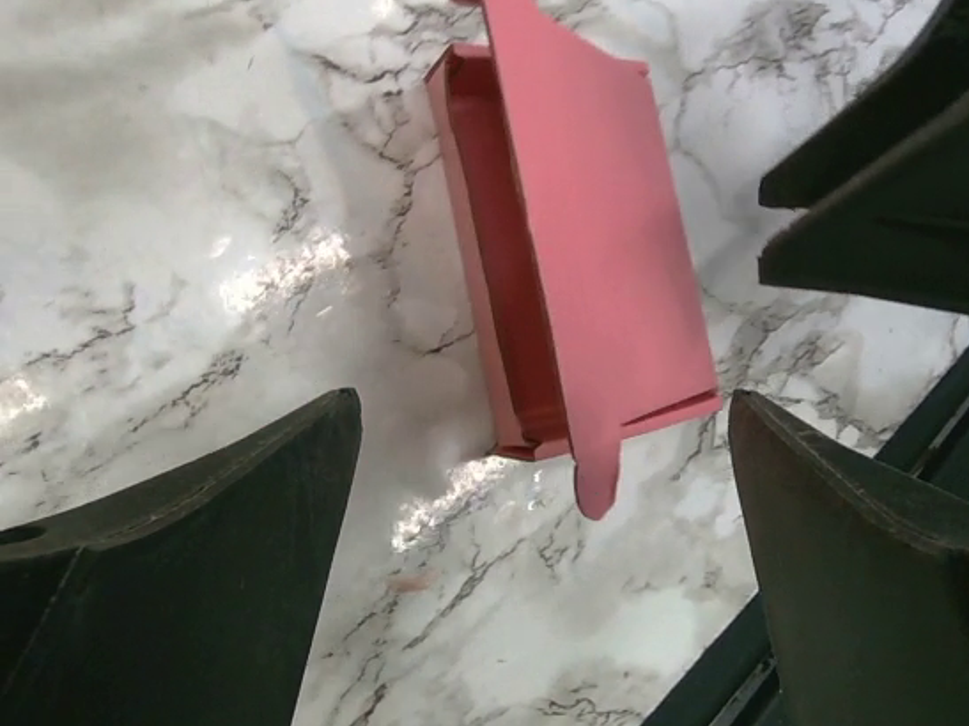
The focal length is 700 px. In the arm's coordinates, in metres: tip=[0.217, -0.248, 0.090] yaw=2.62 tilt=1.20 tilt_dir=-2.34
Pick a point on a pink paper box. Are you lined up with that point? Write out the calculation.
Pink paper box: pixel (589, 319)
Spot straight below the gripper: (416, 434)
Gap right in the picture ≈ 0.021 m
Gap up in the picture ≈ 0.025 m
Picture right, in the arm's axes = (cos(yaw), sin(yaw)) = (cos(2.62), sin(2.62)) = (-0.867, 0.498)
Picture up, in the arm's axes = (-sin(yaw), cos(yaw)) = (-0.498, -0.867)
Move = gap right × picture right + gap up × picture up = 0.021 × (-0.867, 0.498) + 0.025 × (-0.498, -0.867) = (-0.031, -0.011) m
New position = tip + move = (0.217, -0.248) + (-0.031, -0.011) = (0.186, -0.259) m
Distance to move = √((-0.031)² + (-0.011)²) = 0.033 m
Lined up (within 0.02 m)? 0.033 ≥ 0.02, so no
